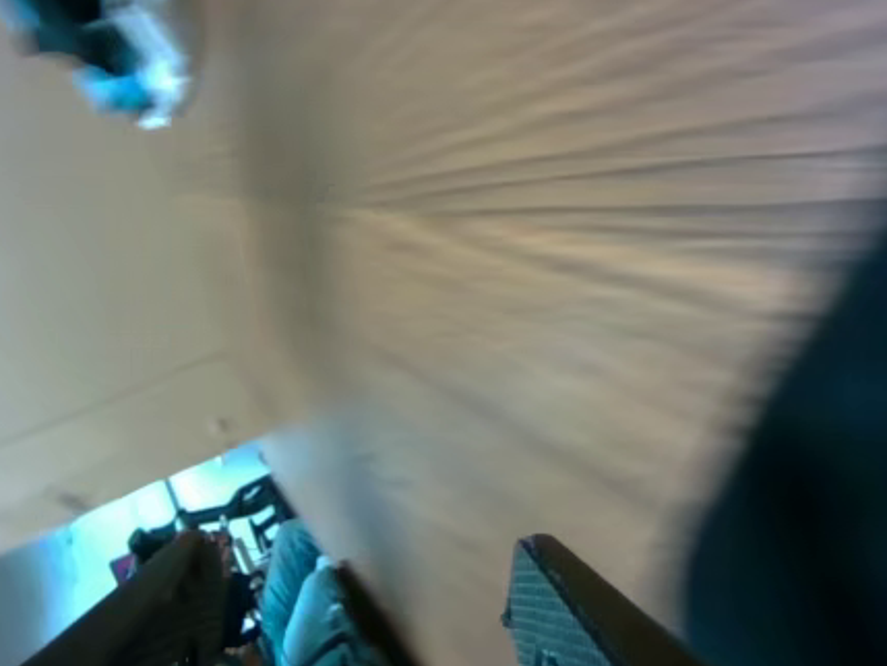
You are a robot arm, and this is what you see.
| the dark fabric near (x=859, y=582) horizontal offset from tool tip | 10 cm right |
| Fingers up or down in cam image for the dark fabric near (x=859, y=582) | down |
